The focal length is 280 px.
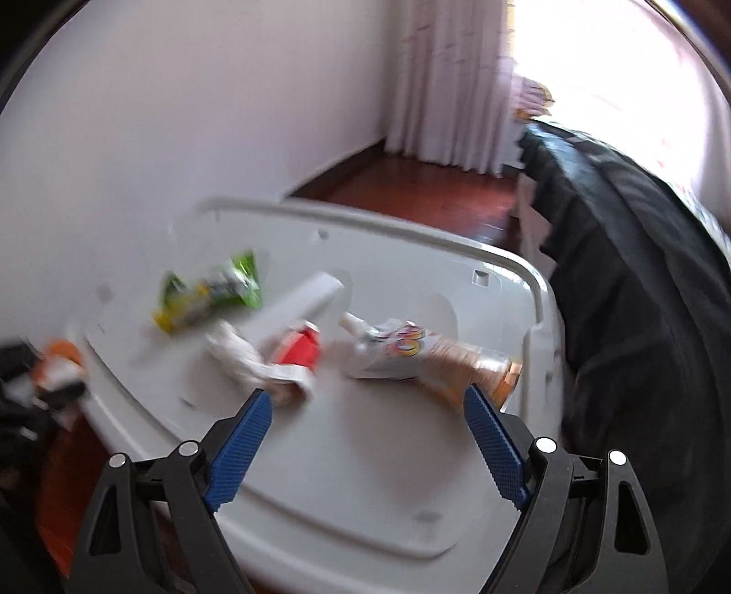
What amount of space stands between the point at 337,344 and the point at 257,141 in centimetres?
91.7

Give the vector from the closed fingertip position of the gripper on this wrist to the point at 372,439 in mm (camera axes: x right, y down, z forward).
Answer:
(2, 59, 77)

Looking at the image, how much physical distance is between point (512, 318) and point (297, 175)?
1144 millimetres

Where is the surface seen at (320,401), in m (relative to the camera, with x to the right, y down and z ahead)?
(-0.040, 0.071, 0.228)

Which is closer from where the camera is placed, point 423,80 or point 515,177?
point 423,80

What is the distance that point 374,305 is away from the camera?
302 mm

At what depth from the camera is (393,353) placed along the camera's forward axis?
0.221 meters

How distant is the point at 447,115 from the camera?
4.588 feet

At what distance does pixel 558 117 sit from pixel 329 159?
162.9 cm

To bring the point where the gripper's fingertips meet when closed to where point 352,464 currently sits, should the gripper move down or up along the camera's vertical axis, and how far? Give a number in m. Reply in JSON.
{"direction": "down", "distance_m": 0.075}

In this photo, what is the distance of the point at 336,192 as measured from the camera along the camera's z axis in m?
1.332

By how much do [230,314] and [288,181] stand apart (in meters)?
0.989

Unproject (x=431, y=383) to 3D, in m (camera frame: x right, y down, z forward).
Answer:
(0.049, 0.051, 0.211)

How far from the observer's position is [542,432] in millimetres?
197

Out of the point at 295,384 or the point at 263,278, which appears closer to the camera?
the point at 295,384

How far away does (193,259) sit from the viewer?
0.358m

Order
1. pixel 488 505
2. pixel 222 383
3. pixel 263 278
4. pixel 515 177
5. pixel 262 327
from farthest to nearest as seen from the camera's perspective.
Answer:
1. pixel 515 177
2. pixel 263 278
3. pixel 262 327
4. pixel 222 383
5. pixel 488 505

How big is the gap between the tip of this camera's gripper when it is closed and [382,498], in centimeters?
10.5

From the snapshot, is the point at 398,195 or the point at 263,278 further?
the point at 398,195

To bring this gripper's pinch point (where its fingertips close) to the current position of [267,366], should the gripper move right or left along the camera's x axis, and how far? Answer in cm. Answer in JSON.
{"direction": "left", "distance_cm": 8.4}

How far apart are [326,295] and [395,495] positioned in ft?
0.672

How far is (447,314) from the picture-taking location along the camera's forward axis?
0.970 feet

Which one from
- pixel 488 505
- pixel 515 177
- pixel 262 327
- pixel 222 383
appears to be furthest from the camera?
pixel 515 177

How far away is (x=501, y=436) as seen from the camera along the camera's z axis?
76mm

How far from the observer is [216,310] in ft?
0.959

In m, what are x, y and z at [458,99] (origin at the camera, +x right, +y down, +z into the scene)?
(0.562, -1.361, 1.301)

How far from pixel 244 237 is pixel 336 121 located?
47.01 inches
